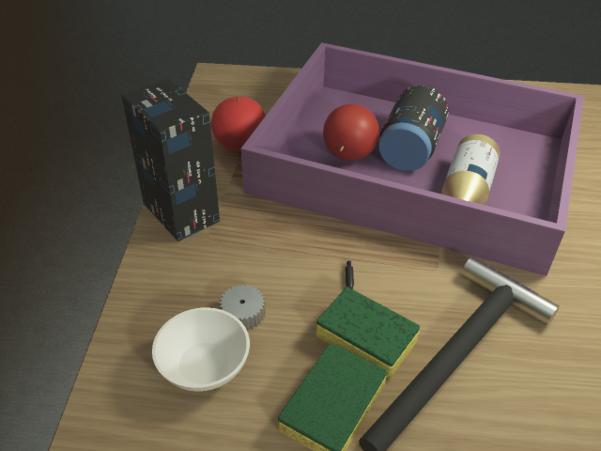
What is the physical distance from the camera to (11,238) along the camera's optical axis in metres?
2.143

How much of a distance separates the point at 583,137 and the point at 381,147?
33.0 cm

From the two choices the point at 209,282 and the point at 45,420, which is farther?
the point at 45,420

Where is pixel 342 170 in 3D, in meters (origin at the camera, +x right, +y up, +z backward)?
(0.051, 0.068, -0.804)

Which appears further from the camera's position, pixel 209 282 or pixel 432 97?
pixel 432 97

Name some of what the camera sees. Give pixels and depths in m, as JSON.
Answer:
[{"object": "hammer", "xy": [457, 349], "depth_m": 0.675}, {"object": "sponge", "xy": [367, 330], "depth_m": 0.686}, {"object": "box", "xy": [173, 157], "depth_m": 0.732}, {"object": "bowl", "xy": [201, 349], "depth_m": 0.696}]

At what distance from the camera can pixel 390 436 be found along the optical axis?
60.7 centimetres

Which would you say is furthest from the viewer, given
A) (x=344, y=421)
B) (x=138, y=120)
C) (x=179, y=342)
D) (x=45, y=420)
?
(x=45, y=420)

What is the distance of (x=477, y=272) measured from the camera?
75.6 cm

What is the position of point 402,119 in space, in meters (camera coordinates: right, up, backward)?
(0.137, 0.142, -0.880)

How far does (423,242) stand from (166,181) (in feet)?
1.067

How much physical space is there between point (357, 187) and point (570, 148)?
0.286 m

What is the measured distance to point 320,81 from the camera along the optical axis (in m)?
1.053

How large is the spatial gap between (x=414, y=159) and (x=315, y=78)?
9.19 inches

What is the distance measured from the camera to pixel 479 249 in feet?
2.609

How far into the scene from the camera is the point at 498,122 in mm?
1001

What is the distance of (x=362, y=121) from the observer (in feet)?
2.892

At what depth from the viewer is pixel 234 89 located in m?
1.072
